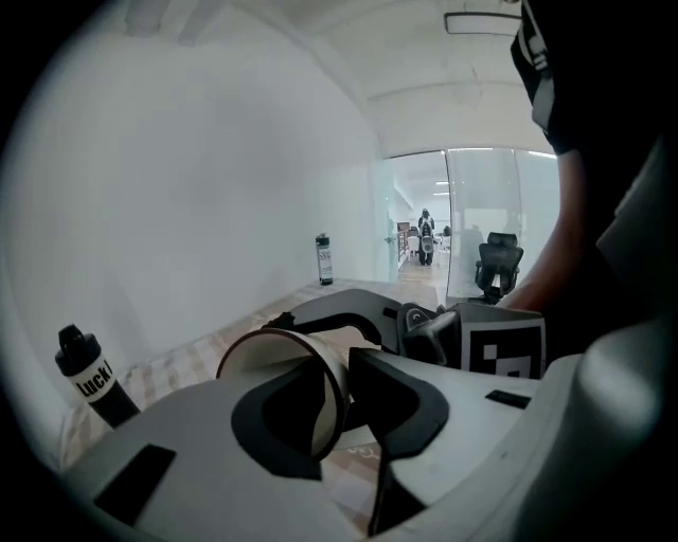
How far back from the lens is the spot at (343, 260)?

43.1 inches

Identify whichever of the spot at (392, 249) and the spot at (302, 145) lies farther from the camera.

the spot at (392, 249)

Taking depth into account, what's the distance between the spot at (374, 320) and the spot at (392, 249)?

81.4 inches

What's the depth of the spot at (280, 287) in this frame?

26.3 inches

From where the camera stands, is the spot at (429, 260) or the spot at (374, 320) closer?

the spot at (374, 320)

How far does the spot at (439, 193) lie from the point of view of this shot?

92.9 inches

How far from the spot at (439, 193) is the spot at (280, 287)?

117.8 inches

